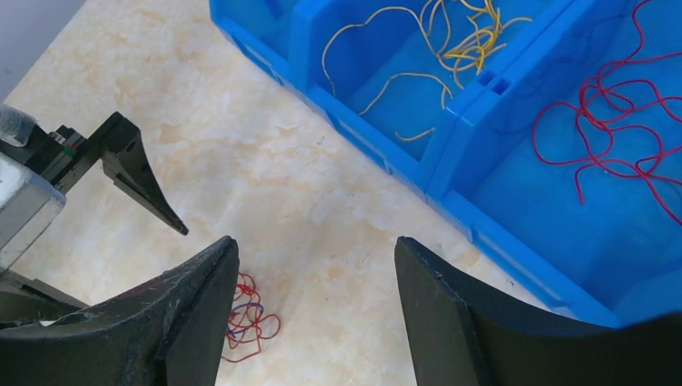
<question>Tell me which of the spot at pixel (x=260, y=378) and the spot at pixel (x=16, y=165) sits nearer to the lens.</question>
<answer>The spot at pixel (x=16, y=165), by the look of it.</answer>
<question>Which is further off, the spot at pixel (x=196, y=291) or the spot at pixel (x=71, y=64)?</question>
<answer>That's the spot at pixel (x=71, y=64).</answer>
<question>Given 30 cm, is the spot at pixel (x=646, y=308) nearer the camera than that? True or false?</question>
<answer>true</answer>
<question>From where this photo was taken, how far away is the spot at pixel (x=85, y=221), in centimetres? Roughly is fine.</question>
<answer>43 cm from the camera.</answer>
<question>The spot at pixel (x=283, y=331) closer than 60 cm to the lens? True or false?</question>
<answer>true</answer>
<question>Tell me how far it is between the spot at pixel (x=196, y=291) and the spot at pixel (x=16, y=165). Use centimetres. Roughly is fine.</question>
<answer>It comes to 11 cm.</answer>
